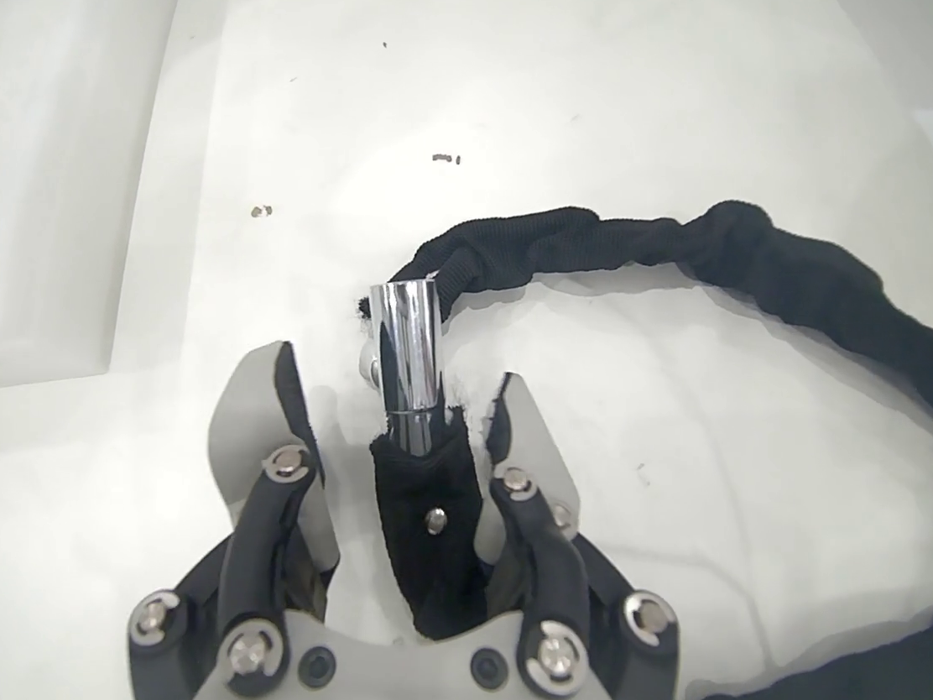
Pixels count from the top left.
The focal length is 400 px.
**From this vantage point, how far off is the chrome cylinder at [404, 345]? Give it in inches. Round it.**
4 in

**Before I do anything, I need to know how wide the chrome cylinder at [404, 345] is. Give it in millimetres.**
16 mm

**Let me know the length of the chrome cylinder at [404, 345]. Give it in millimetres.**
48 mm

